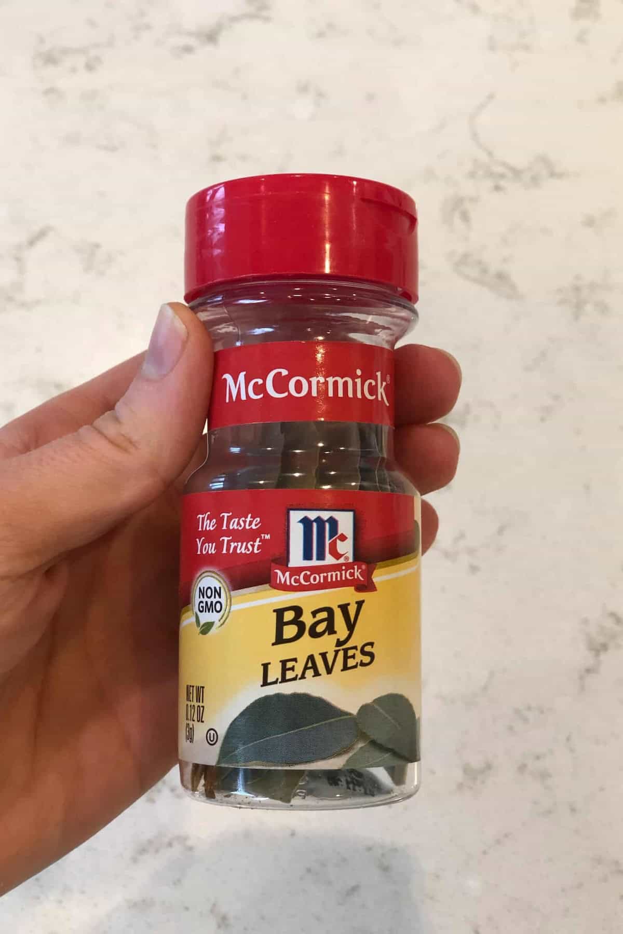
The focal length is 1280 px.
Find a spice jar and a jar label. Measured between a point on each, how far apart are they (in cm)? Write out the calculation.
Spice jar: at (301, 502), depth ≈ 21.4 cm
Jar label: at (300, 630), depth ≈ 21.5 cm
Difference across the image ≈ 2.1 cm
Depth difference = 21.5 − 21.4 = 0.1 cm
Distance = √(difference across the image² + depth difference²) = √(2.1² + 0.1²) = 2.1 cm
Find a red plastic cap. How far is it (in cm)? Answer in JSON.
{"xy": [301, 233], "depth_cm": 21.7}
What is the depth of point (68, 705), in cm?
26.5
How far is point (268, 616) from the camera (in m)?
0.215
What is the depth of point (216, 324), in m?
0.234
